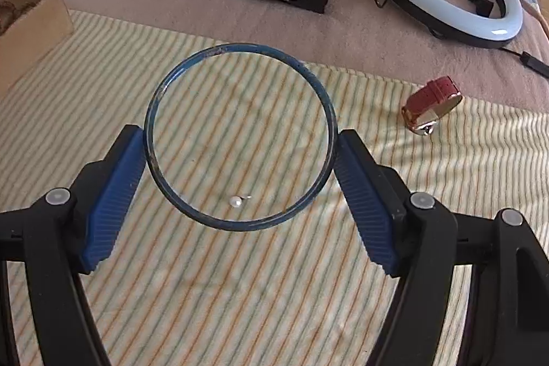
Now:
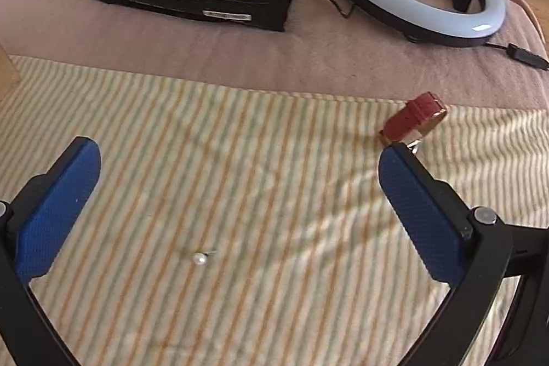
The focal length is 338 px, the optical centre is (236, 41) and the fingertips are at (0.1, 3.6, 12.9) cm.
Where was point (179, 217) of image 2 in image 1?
[220, 164]
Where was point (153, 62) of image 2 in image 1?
[204, 26]
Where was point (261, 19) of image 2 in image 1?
[305, 0]
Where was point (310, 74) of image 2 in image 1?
[344, 52]
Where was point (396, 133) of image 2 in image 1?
[417, 109]
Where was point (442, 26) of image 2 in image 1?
[464, 25]
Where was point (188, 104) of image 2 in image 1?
[236, 66]
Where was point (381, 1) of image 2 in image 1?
out of view
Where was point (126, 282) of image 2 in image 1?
[163, 221]
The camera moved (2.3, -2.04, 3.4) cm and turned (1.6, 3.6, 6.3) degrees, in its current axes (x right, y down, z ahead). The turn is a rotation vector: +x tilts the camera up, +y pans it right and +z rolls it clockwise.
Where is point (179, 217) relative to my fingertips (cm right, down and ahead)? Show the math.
In image 1: (220, 164)
Lens distortion: too large to triangulate
Depth ≈ 21.2 cm
Right of the camera ≈ -3.9 cm
Down from the camera ≈ 12.4 cm
Offset = (right, down, depth) - fingertips = (-3.9, 12.4, 21.2) - (0.1, 3.6, 12.9) = (-4.0, 8.8, 8.3) cm
Between the fingers? no
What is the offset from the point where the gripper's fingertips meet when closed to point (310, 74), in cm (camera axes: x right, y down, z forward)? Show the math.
In image 1: (344, 52)
Lens distortion: too large to triangulate
Depth ≈ 30.0 cm
Right of the camera = (x - centre x) * depth / focal length = (310 - 236) * 30.0 / 338 = 6.6 cm
Down from the camera = (y - centre y) * depth / focal length = (74 - 41) * 30.0 / 338 = 2.9 cm
Offset = (right, down, depth) - fingertips = (6.6, 2.9, 30.0) - (0.1, 3.6, 12.9) = (6.5, -0.7, 17.1) cm
Between the fingers? no
